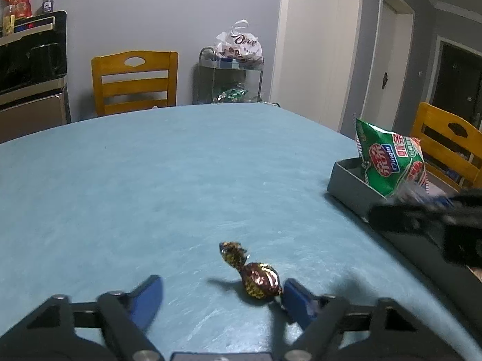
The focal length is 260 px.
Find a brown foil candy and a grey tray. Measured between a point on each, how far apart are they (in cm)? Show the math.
Brown foil candy: pixel (261, 279), depth ≈ 15.6 cm
Grey tray: pixel (432, 266), depth ≈ 17.2 cm
Gap across the image ≈ 16.7 cm
Depth gap = 17.2 − 15.6 = 1.6 cm
Distance = √(gap across the image² + depth gap²) = √(16.7² + 1.6²) = 16.8 cm
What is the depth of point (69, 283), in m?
0.16
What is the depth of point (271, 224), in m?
0.23
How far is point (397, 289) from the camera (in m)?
0.17
